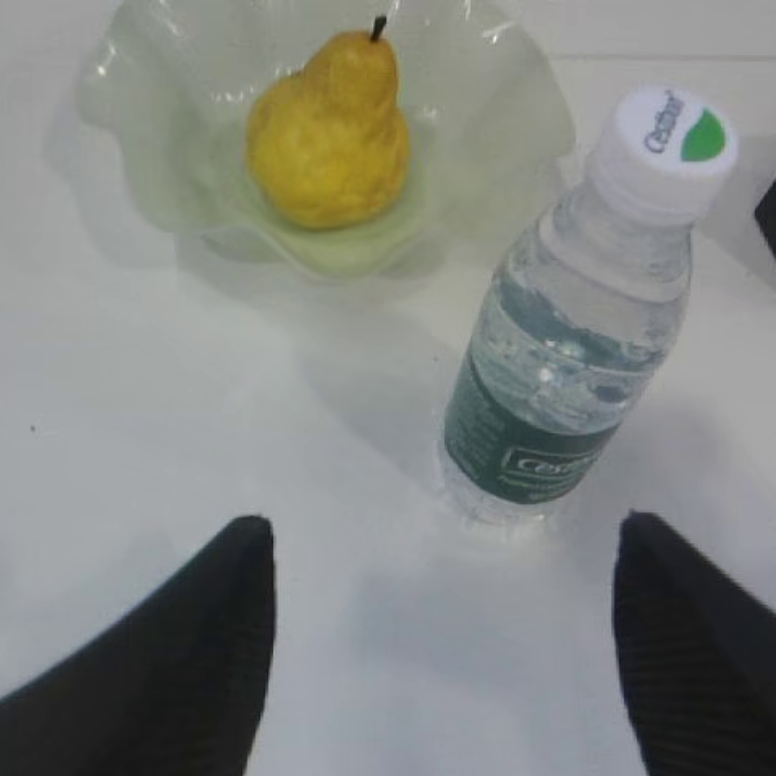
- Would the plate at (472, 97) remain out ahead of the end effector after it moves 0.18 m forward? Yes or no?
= Yes
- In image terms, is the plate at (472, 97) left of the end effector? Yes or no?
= No
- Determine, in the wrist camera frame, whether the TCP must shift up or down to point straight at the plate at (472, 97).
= up
